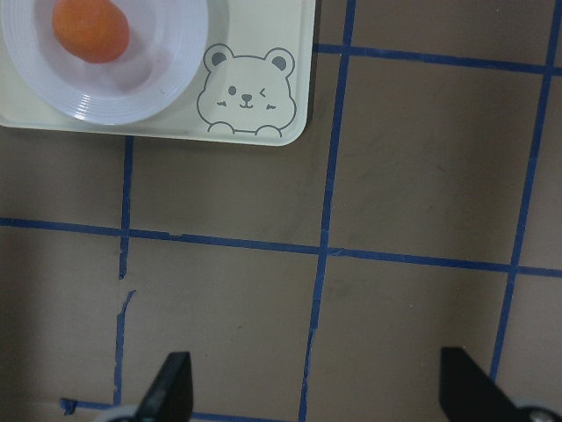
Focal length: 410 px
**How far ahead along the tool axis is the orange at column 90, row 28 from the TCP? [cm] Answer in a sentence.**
The gripper's remaining advance to be level with the orange at column 90, row 28 is 26.9 centimetres.

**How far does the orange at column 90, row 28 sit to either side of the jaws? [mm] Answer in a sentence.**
Compared with the fingertips, the orange at column 90, row 28 sits off to the side by 204 millimetres left.

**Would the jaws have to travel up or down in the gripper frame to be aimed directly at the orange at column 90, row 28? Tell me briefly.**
You'd move up.

